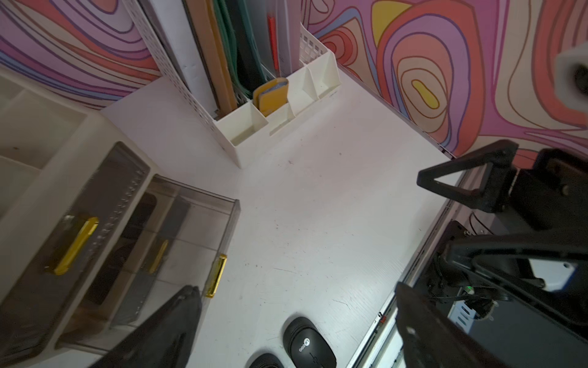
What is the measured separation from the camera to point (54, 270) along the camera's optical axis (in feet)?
0.57

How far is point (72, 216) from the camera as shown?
0.18 m

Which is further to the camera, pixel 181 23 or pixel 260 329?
pixel 260 329

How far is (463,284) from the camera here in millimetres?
374

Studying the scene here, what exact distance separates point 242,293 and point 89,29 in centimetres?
55.0

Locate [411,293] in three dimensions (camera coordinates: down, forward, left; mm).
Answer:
(43, 85, -48)

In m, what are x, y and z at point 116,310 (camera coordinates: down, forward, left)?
(0.163, 0.277, 0.241)

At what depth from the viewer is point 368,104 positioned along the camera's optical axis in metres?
0.58

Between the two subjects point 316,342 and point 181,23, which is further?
point 316,342

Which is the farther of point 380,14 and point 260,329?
point 380,14

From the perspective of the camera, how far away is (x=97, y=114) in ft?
0.60

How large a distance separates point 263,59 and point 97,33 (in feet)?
1.10

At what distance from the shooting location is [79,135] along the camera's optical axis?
173mm

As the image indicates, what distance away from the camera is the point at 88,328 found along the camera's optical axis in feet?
0.80

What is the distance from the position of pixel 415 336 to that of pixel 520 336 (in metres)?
0.55

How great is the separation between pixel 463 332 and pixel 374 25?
64.6cm

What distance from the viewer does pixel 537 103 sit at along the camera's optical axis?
403mm
